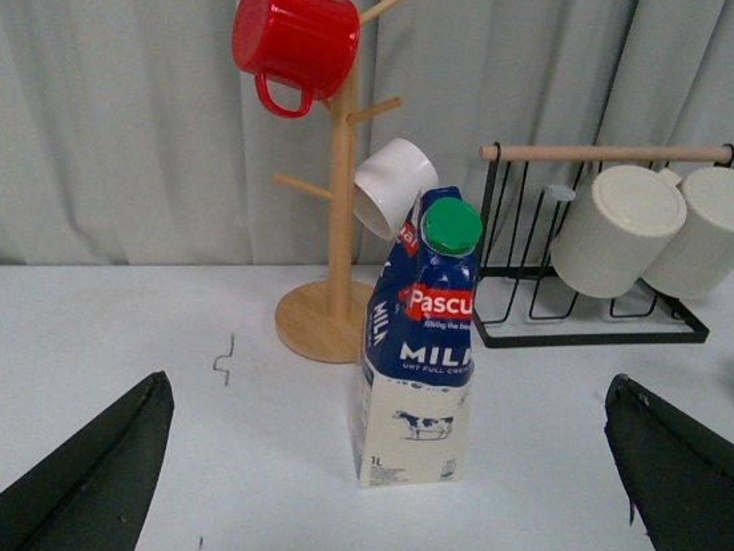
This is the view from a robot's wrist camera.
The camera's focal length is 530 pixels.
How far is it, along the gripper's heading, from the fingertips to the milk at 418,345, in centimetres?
14.6 centimetres.
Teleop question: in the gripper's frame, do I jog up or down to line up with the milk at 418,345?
Down.
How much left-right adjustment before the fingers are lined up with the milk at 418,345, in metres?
Right 0.038 metres.
